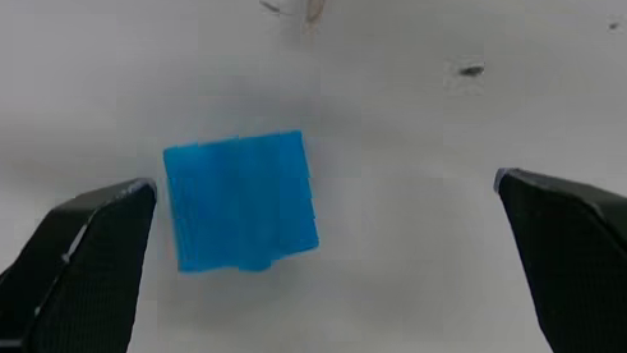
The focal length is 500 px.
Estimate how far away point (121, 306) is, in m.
0.08
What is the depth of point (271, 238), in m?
0.11
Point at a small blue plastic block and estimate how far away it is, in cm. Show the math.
Pixel: (241, 189)
Edges: (233, 140), (251, 270)
Size in the image = √((251 − 233)² + (270 − 140)²) = 131 px
Real size ≈ 2.9 cm
Distance from the camera = focal length × real size / size in the image = 500 × 2.9 / 131 = 11.1 cm
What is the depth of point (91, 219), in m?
0.07
